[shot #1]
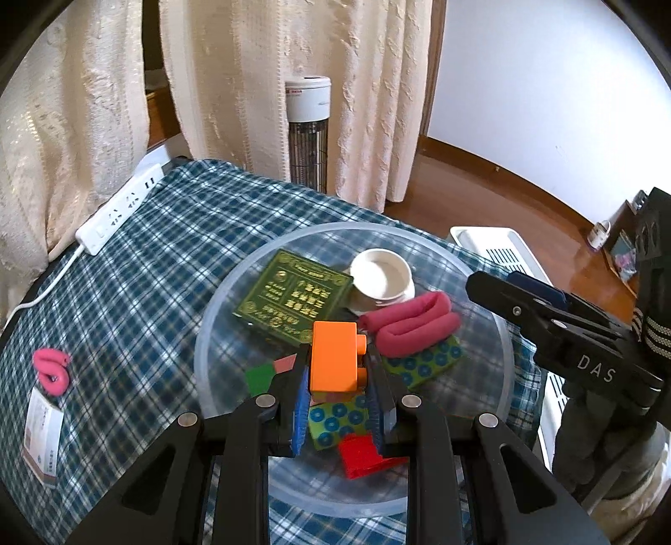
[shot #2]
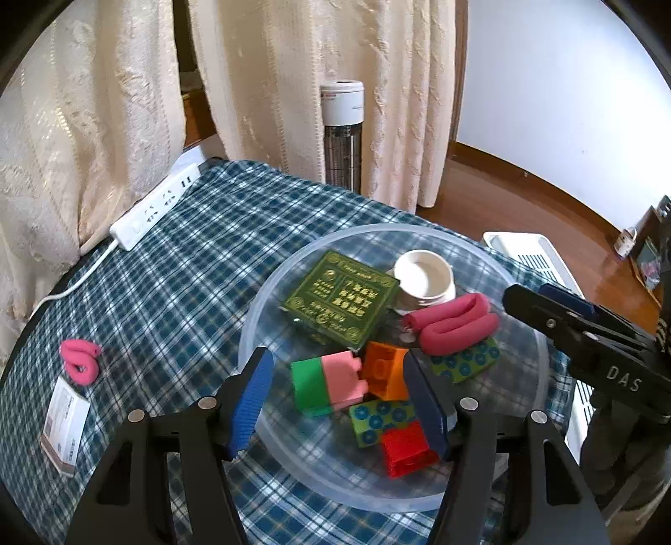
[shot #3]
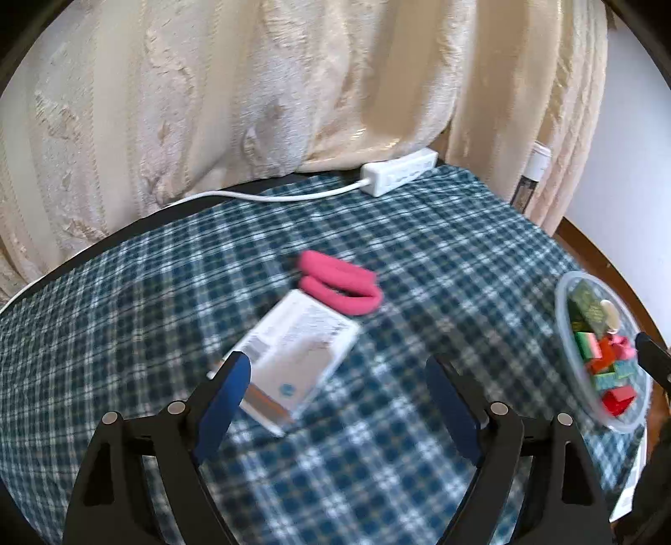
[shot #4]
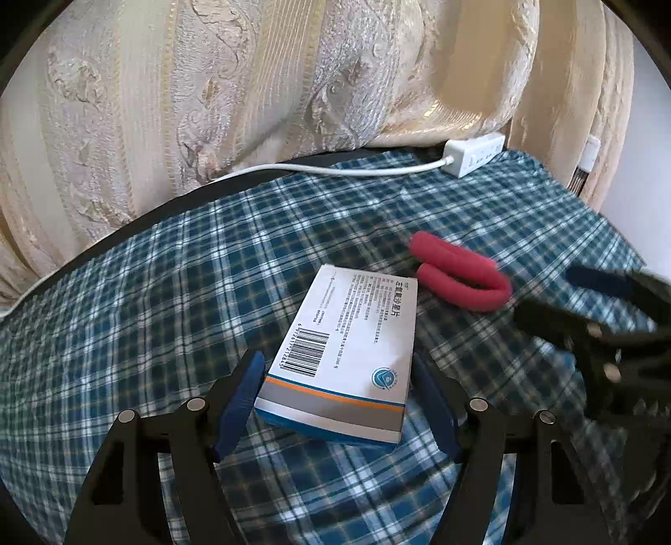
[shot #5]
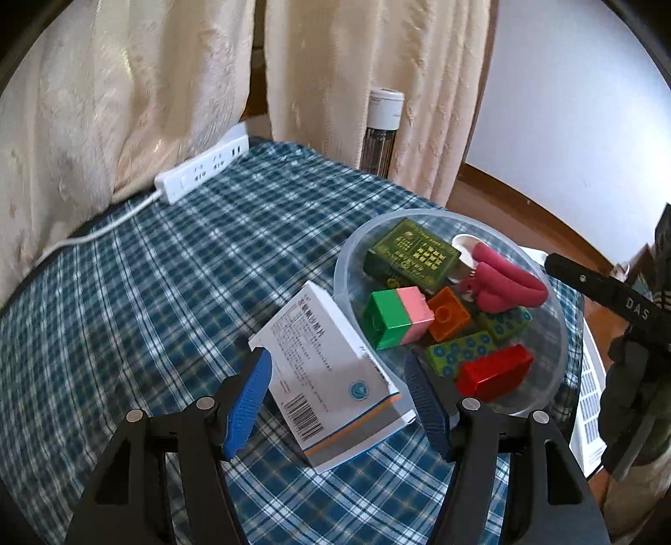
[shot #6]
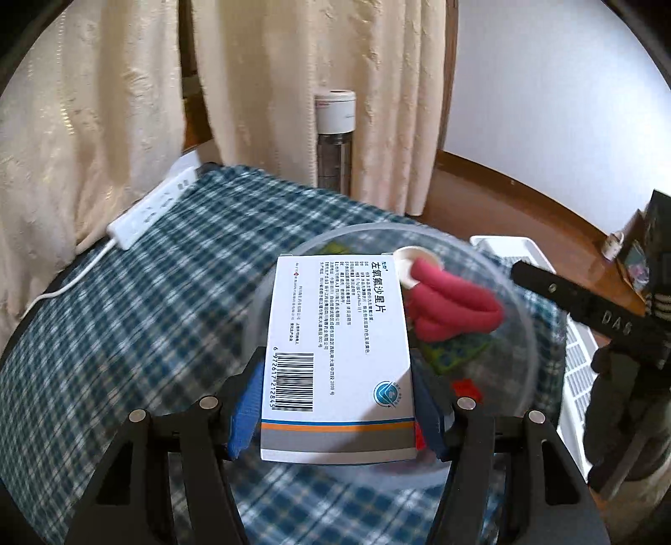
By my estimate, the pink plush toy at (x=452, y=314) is 160 millimetres from the camera.
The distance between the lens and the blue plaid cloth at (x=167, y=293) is 235 millimetres.
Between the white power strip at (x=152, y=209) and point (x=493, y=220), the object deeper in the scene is point (x=493, y=220).
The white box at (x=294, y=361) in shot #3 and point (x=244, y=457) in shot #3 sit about 80 millimetres from each other.
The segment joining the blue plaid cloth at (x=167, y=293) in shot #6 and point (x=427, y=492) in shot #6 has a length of 296 millimetres.
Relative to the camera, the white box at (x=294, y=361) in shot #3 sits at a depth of 171 millimetres.
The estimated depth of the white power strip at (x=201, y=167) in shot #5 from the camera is 329 millimetres.
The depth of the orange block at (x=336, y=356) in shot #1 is 105 millimetres.
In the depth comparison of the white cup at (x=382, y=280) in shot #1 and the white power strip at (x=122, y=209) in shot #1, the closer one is the white cup.
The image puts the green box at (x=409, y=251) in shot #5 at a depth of 211 millimetres.
